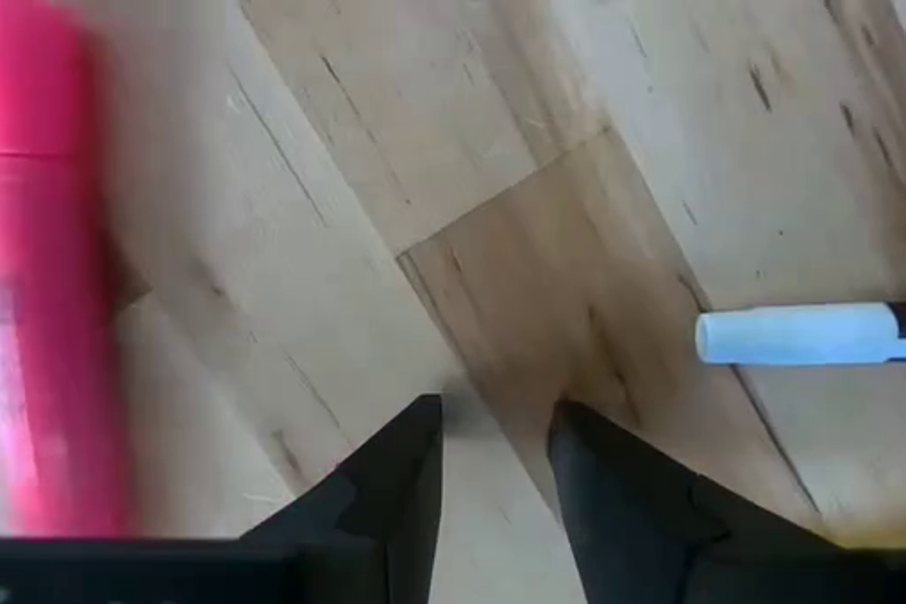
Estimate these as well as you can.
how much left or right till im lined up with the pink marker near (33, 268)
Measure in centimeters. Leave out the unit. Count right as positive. -8.4
